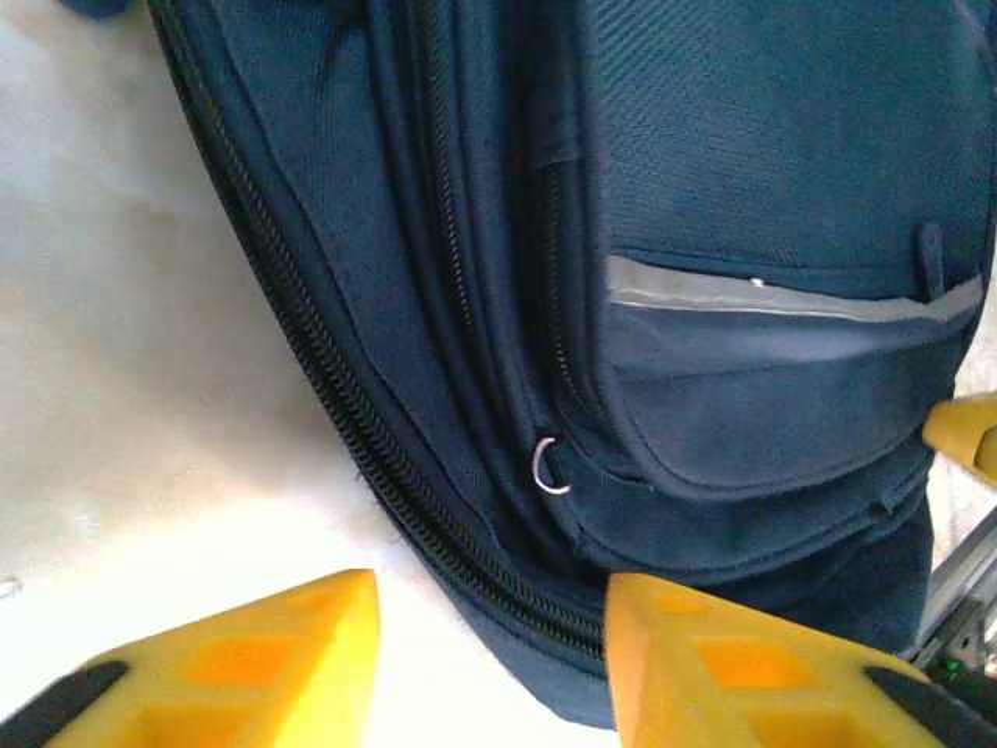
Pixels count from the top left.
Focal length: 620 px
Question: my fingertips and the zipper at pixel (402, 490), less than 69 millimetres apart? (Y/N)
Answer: Y

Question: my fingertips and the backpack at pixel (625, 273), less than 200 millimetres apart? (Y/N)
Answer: Y

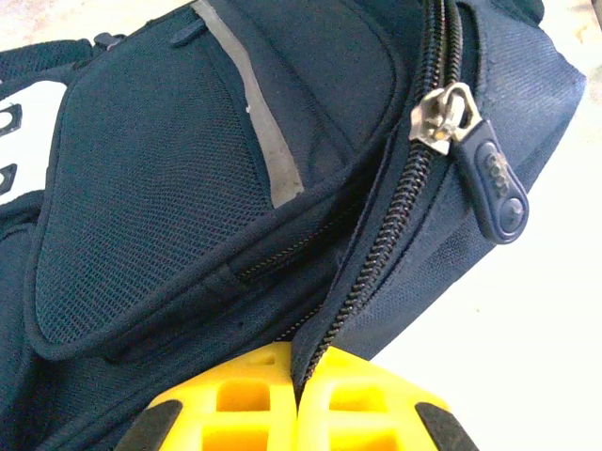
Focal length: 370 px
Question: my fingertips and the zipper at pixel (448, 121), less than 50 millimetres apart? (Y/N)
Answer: N

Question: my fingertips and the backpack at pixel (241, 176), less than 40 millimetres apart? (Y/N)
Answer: N

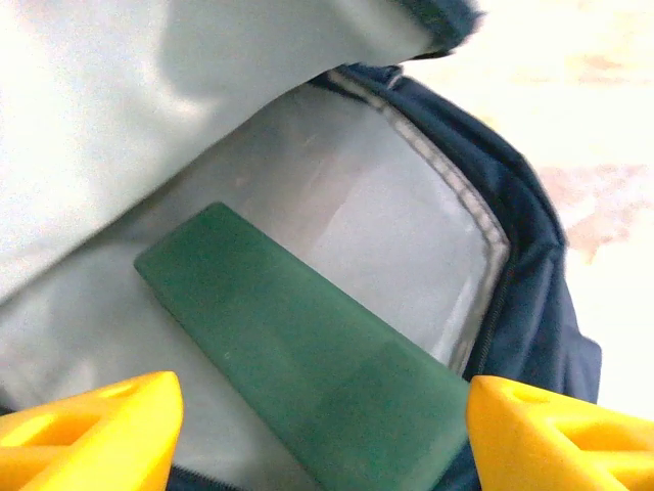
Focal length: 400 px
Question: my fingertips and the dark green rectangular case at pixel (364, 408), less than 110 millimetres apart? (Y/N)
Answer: Y

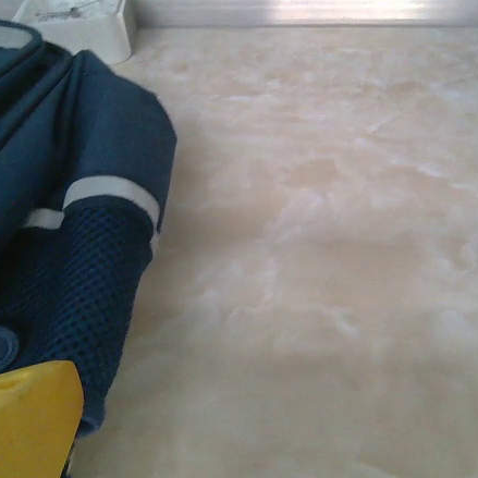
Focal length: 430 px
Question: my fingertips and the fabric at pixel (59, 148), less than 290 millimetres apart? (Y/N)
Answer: Y

